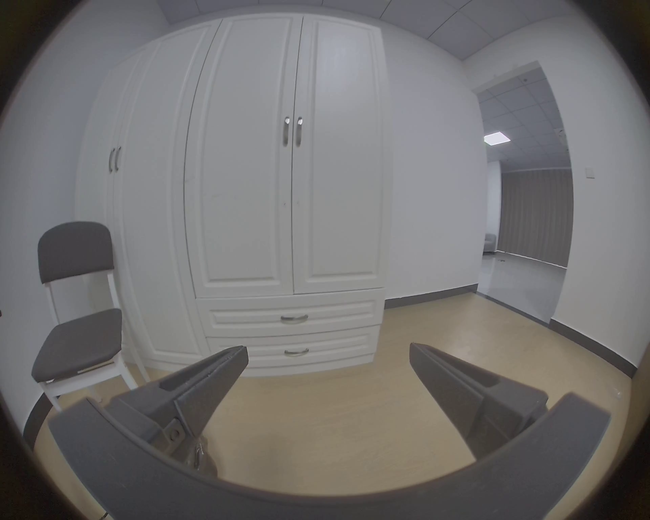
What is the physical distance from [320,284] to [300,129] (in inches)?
22.97

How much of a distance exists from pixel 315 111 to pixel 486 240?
514.5cm

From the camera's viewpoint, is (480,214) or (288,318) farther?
(480,214)

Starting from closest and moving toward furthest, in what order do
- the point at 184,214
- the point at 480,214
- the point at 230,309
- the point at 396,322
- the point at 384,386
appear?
the point at 184,214
the point at 230,309
the point at 384,386
the point at 396,322
the point at 480,214

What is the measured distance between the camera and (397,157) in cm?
115.6

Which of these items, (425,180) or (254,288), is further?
(425,180)

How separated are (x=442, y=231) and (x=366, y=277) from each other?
1.168 m

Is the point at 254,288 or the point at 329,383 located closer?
the point at 254,288

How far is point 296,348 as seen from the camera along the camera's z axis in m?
0.730

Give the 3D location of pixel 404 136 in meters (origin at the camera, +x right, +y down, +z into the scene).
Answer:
(0.619, -0.967, 1.129)

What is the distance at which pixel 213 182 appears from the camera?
0.520 m

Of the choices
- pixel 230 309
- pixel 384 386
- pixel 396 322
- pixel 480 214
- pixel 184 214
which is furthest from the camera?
pixel 480 214

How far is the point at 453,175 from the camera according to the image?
4.253ft

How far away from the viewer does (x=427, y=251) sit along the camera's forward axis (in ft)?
4.630

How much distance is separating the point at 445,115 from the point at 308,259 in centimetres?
185.8

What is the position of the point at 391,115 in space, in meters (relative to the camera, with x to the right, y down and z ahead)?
(0.275, -0.602, 0.577)

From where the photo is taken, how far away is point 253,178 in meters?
0.549

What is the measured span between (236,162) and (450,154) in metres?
1.744

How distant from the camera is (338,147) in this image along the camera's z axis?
579mm

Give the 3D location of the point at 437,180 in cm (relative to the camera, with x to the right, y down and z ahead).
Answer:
(96.8, -68.5, 127.4)

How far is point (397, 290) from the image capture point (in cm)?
143.7

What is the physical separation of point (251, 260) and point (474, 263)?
2190 mm

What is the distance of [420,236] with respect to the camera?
4.451ft
